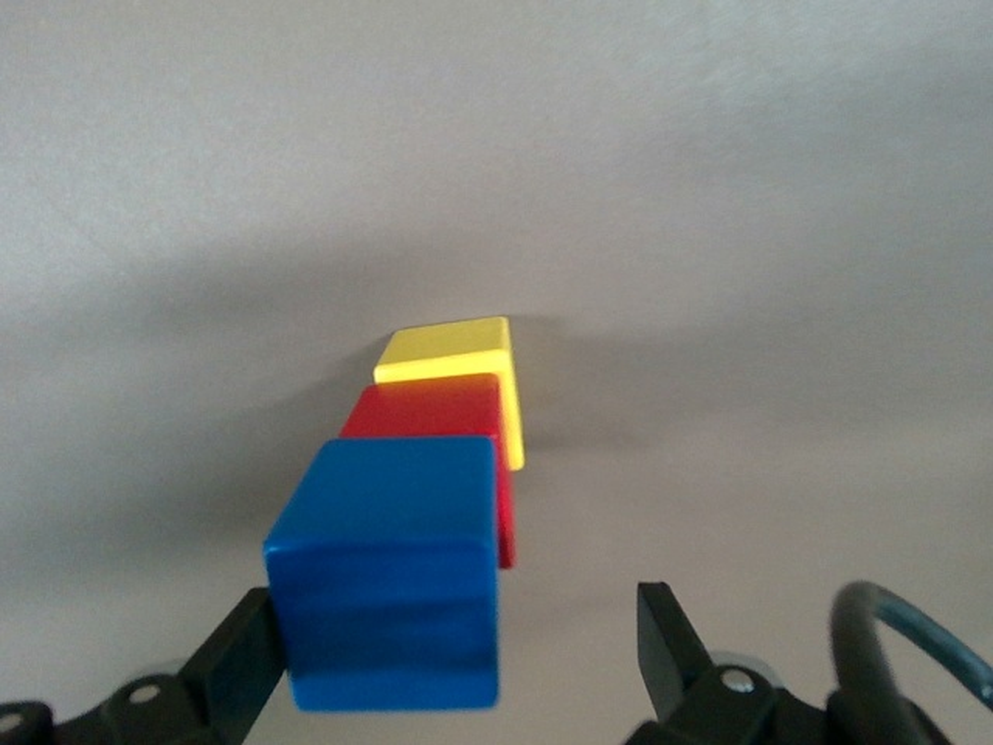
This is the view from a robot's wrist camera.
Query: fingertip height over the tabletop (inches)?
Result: About 4.7 inches
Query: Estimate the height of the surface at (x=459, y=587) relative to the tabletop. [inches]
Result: About 5.6 inches
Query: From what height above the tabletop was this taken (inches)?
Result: About 9.9 inches
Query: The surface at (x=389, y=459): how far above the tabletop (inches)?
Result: About 4.3 inches
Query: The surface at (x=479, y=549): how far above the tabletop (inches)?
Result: About 5.6 inches
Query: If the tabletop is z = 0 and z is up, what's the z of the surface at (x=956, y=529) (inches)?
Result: About 0.0 inches
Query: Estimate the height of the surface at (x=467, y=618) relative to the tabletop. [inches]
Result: About 5.6 inches
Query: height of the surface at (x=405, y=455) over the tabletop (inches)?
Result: About 4.2 inches
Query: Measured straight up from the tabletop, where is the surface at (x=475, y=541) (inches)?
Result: About 5.6 inches
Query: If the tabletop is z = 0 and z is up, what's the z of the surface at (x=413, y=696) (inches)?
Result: About 5.7 inches
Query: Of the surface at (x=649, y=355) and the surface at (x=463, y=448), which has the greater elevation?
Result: The surface at (x=463, y=448)
